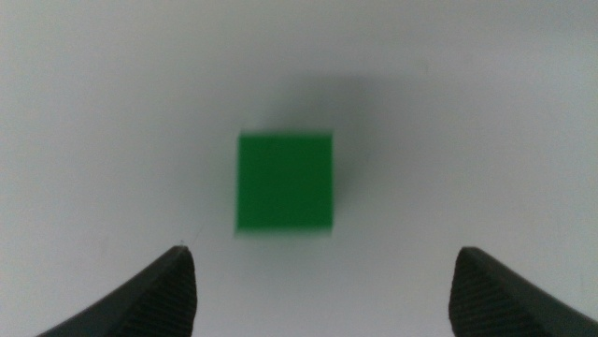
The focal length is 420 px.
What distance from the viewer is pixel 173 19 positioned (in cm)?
27.7

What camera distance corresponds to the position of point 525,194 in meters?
0.278

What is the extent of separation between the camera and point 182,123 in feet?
0.875

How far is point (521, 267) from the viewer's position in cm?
27.0

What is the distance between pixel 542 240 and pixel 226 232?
0.202 m

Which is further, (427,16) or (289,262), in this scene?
(427,16)

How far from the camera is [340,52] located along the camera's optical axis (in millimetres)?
282

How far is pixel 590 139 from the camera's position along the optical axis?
0.946ft

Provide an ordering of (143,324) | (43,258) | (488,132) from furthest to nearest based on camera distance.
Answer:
1. (488,132)
2. (43,258)
3. (143,324)

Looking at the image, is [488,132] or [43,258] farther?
[488,132]

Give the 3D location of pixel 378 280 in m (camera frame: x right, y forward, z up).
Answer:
(0.053, 0.262, -0.068)

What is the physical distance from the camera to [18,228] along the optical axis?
250 millimetres

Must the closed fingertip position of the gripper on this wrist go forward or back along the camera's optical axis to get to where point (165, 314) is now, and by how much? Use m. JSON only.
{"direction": "back", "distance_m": 0.022}

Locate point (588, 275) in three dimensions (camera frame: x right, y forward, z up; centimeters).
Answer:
(19.1, 27.3, -6.8)

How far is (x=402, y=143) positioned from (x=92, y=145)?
0.196 m

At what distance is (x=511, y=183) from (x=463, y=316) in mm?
198

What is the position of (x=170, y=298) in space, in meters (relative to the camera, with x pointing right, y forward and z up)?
(-0.029, 0.100, -0.030)

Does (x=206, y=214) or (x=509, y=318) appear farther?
(x=206, y=214)

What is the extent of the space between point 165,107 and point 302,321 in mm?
157

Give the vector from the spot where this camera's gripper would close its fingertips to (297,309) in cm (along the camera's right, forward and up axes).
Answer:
(-0.5, 13.6, -5.2)

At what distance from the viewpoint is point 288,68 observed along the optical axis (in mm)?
278

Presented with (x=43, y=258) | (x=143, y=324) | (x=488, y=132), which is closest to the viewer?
(x=143, y=324)

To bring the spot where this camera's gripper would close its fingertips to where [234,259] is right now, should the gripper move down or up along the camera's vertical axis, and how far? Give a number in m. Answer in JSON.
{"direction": "down", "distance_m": 0.022}

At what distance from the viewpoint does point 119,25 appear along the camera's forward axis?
0.896 ft

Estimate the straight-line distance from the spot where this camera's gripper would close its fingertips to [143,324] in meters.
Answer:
0.050

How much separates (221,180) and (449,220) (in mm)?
147

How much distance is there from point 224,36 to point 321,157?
0.385 feet
